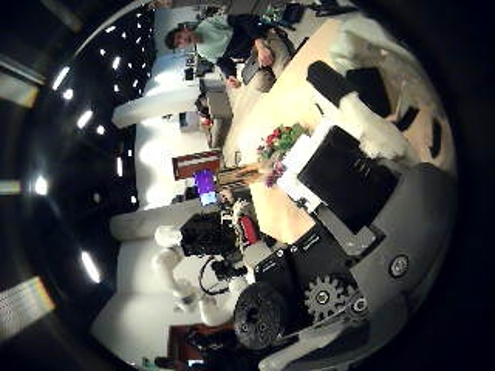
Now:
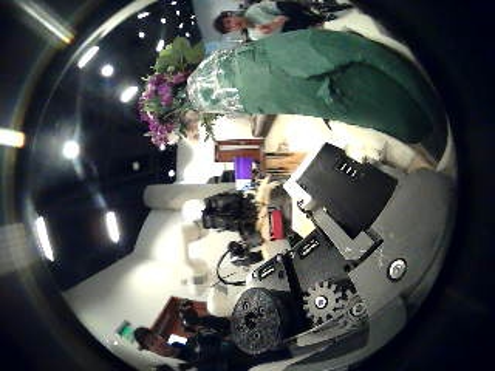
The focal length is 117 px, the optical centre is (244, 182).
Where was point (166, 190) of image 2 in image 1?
[131, 219]
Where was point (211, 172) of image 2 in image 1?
[173, 191]
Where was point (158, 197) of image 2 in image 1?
[125, 227]
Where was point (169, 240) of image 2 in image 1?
[148, 271]
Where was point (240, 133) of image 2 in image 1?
[196, 147]
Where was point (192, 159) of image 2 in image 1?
[153, 181]
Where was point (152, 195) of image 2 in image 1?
[118, 227]
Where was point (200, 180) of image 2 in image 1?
[164, 201]
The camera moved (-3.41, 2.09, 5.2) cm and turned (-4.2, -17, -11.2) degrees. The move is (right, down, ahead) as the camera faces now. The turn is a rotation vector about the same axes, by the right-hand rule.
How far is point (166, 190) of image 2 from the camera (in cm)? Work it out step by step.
In image 1: (131, 219)
Lens distortion: too large to triangulate
Depth ≈ 254.9 cm
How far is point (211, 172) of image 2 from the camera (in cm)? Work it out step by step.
In image 1: (173, 191)
Lens distortion: too large to triangulate
Depth ≈ 425.3 cm
